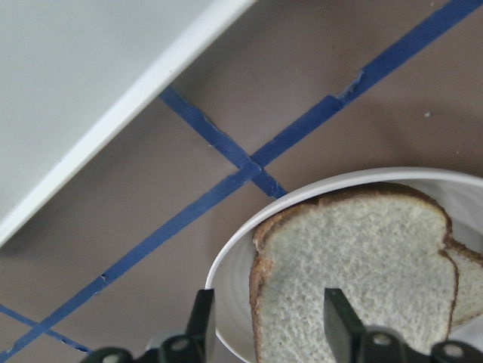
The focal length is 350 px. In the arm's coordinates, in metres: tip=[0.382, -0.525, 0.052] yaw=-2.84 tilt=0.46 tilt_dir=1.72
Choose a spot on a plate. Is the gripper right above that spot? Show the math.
Plate: at (456, 190)
Spot straight below the gripper: (269, 279)
Gap right in the image ≈ 0.094 m
Gap up in the image ≈ 0.035 m
Image right, in the arm's axes = (cos(yaw), sin(yaw)) = (cos(-2.84), sin(-2.84)) = (-0.955, -0.297)
Image up, in the arm's axes = (-sin(yaw), cos(yaw)) = (0.297, -0.955)
Move = gap right × image right + gap up × image up = 0.094 × (-0.955, -0.297) + 0.035 × (0.297, -0.955) = (-0.079, -0.061) m
New position = tip + move = (0.382, -0.525) + (-0.079, -0.061) = (0.303, -0.586) m
Length of the move = √((-0.079)² + (-0.061)²) = 0.100 m
Lined up (within 0.02 m)? 0.100 ≥ 0.02, so no
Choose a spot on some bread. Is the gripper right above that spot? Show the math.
Bread: at (373, 241)
Spot straight below the gripper: (269, 279)
Gap right in the image ≈ 0.049 m
Gap up in the image ≈ 0.020 m
Image right, in the arm's axes = (cos(yaw), sin(yaw)) = (cos(-2.84), sin(-2.84)) = (-0.955, -0.297)
Image up, in the arm's axes = (-sin(yaw), cos(yaw)) = (0.297, -0.955)
Move = gap right × image right + gap up × image up = 0.049 × (-0.955, -0.297) + 0.020 × (0.297, -0.955) = (-0.041, -0.034) m
New position = tip + move = (0.382, -0.525) + (-0.041, -0.034) = (0.341, -0.559) m
Length of the move = √((-0.041)² + (-0.034)²) = 0.053 m
Lined up (within 0.02 m)? 0.053 ≥ 0.02, so no
